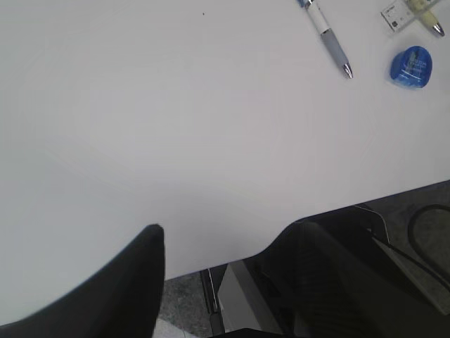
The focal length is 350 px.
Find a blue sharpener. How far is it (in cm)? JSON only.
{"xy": [410, 66], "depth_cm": 36.0}
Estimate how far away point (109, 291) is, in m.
0.08
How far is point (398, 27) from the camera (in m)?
0.37
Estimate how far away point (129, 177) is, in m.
0.34
